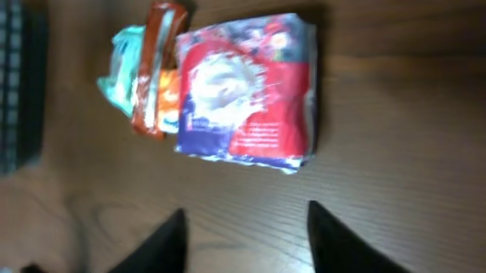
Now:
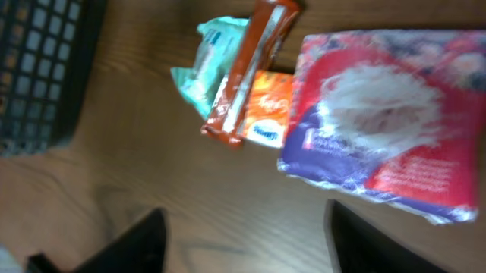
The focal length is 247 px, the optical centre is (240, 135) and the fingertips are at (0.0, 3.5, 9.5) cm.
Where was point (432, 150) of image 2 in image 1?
[263, 115]
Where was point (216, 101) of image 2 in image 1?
[134, 102]
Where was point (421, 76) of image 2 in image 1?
[250, 57]
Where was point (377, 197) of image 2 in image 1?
[242, 160]
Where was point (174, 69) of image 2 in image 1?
[100, 80]
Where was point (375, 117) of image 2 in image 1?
[218, 95]
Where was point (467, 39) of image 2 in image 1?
[277, 20]
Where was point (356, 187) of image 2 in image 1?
[226, 155]
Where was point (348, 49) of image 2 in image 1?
[205, 42]
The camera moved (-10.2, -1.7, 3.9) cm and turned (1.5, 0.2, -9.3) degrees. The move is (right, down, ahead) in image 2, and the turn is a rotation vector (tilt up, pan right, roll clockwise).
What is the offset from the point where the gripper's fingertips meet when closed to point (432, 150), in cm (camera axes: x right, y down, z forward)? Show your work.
Match in image 1: (263, 115)
Lens distortion: small
With the camera's turn undone = (263, 115) rotated by (-1.5, -0.2, 9.3) degrees = (264, 125)
Parallax in x = 264 - 432 = -168 px
Pixels from centre = 264 - 240 = 24 px
Depth = (focal length * move right - pixels from centre * move ahead) / parallax = (247 * (-10.2) - 24 * 3.9) / (-168) = (-2519.4 - 93.6) / (-168) = -2613 / (-168) = 15.6 cm
Right of the camera ~ 12.3 cm
Down from the camera ~ 1.0 cm
From the fingertips = (right, down, depth) - fingertips = (12.3, 1.0, 15.6) - (0.0, 3.5, 9.5) = (12.3, -2.5, 6.1) cm
Between the fingers? no
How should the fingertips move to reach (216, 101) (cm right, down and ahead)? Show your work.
Match in image 1: (134, 102)
Lens distortion: small
With the camera's turn undone = (134, 102) rotated by (-1.5, -0.2, 9.3) degrees = (140, 92)
Parallax in x = 140 - 216 = -76 px
Pixels from centre = 140 - 240 = -100 px
Depth = (focal length * move right - pixels from centre * move ahead) / parallax = (247 * (-10.2) - (-100) * 3.9) / (-76) = (-2519.4 - (-390)) / (-76) = -2129.4 / (-76) = 28.0 cm
Right of the camera = (x - centre x) * depth / focal length = (216 - 240) * 28.0 / 247 = -2.7 cm
Down from the camera = (y - centre y) * depth / focal length = (101 - 135) * 28.0 / 247 = -3.9 cm
From the fingertips = (right, down, depth) - fingertips = (-2.7, -3.9, 28.0) - (0.0, 3.5, 9.5) = (-2.7, -7.4, 18.5) cm
Between the fingers? no
